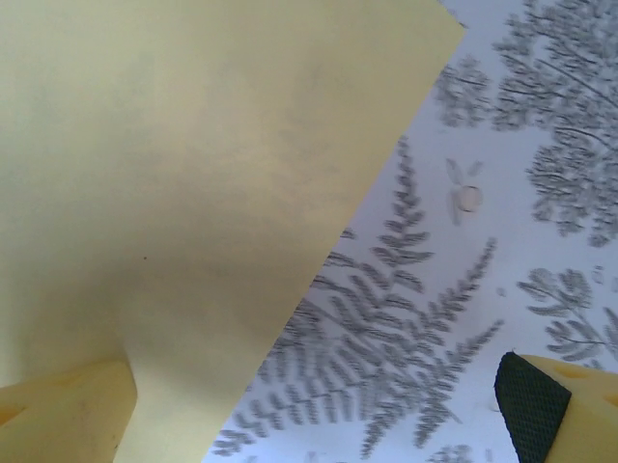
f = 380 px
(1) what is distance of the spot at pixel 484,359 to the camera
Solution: About 122 millimeters.
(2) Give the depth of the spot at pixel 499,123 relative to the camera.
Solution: About 105 millimeters.
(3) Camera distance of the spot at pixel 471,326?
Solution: About 118 millimeters.
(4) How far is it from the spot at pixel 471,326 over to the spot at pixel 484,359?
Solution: About 14 millimeters.
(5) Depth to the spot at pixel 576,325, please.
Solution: About 131 millimeters.
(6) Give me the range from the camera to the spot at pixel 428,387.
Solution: About 118 millimeters.
